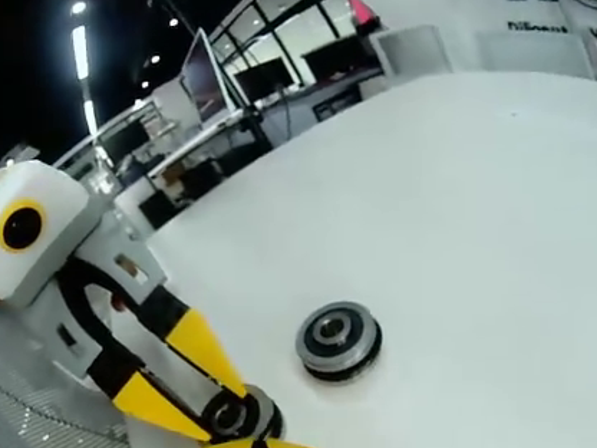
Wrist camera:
Q: Is the camera closer to pixel 46,92 than to pixel 233,299?
A: No.
Q: Is the camera closer to pixel 73,161 than to pixel 193,160?
A: No.
Q: Is the camera closer to pixel 89,223 than to pixel 376,250?
A: Yes.
Q: what's the real distance pixel 73,161 to pixel 376,250
A: ~4594 millimetres.
Q: What depth would a depth sensor at the camera report for pixel 403,388?
A: ~120 millimetres.
